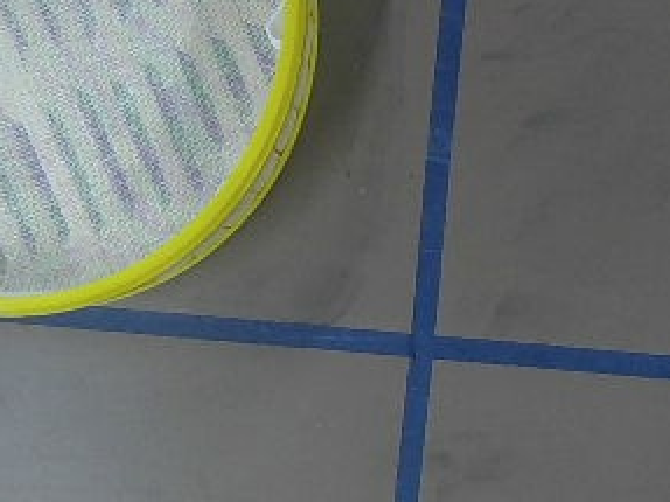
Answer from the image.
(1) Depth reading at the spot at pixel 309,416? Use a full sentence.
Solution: Judging by eye, the spot at pixel 309,416 is 450 mm from the camera.
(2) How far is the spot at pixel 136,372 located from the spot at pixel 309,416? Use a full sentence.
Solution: The segment joining the spot at pixel 136,372 and the spot at pixel 309,416 has a length of 75 mm.
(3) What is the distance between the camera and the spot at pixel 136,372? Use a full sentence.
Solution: The range from the camera to the spot at pixel 136,372 is 451 mm.
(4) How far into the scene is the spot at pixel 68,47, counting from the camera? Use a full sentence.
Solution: The distance from the camera to the spot at pixel 68,47 is 425 mm.
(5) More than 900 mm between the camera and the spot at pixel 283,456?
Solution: no
